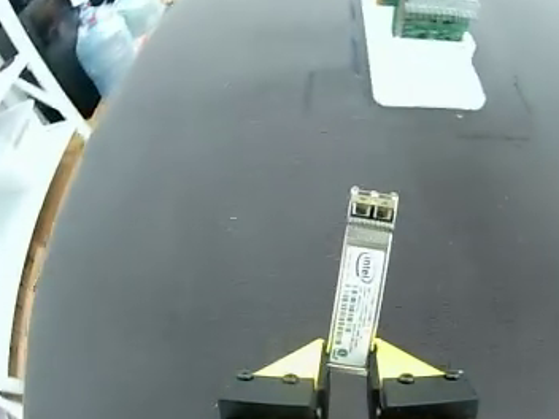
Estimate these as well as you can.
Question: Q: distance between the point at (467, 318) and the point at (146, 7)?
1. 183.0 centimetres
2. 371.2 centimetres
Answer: 1

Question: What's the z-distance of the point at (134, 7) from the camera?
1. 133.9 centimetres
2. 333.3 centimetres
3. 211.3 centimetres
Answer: 1

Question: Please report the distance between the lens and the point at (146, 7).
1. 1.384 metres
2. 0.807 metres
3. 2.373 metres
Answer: 1

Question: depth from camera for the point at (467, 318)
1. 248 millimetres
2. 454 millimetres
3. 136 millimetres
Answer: 3

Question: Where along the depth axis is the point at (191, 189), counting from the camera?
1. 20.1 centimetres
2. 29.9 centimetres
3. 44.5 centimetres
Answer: 1

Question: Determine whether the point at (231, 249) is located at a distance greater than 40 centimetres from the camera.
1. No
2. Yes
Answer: 1

